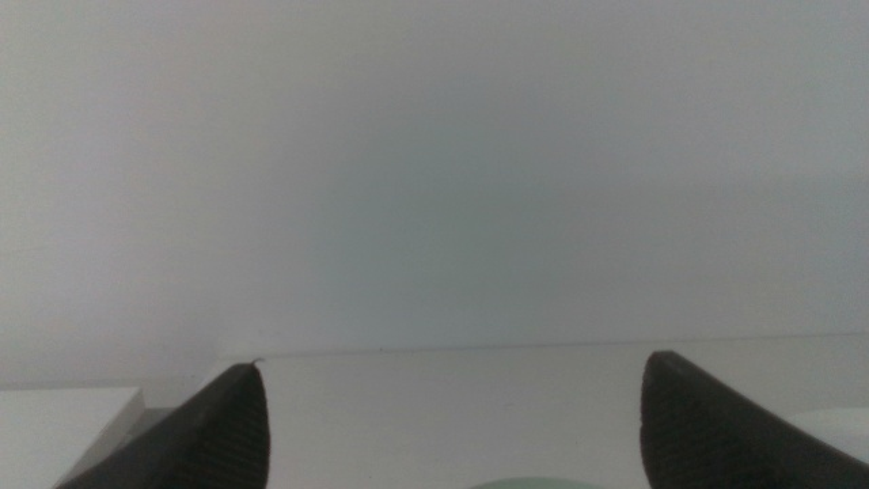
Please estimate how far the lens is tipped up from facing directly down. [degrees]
74
